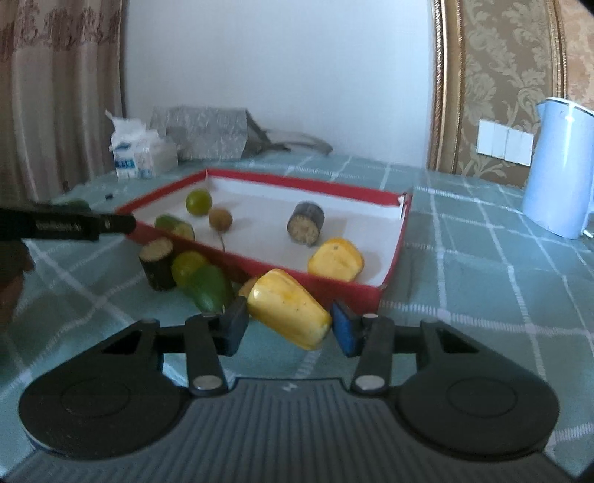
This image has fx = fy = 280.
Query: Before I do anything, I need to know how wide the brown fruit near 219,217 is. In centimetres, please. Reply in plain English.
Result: Side to side, the width of the brown fruit near 219,217 is about 2.7 centimetres.
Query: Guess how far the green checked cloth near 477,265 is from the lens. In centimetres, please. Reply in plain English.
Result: From the viewpoint of this photo, the green checked cloth near 477,265 is 24.9 centimetres away.
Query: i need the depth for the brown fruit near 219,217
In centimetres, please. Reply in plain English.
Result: The z-distance from the camera to the brown fruit near 219,217 is 30.6 centimetres.
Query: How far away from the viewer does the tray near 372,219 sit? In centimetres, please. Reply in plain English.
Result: Relative to the camera, the tray near 372,219 sits at a depth of 33.5 centimetres.
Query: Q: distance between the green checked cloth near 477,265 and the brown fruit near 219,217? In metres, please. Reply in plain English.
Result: A string stretched from the green checked cloth near 477,265 to the brown fruit near 219,217 would measure 0.293 metres.
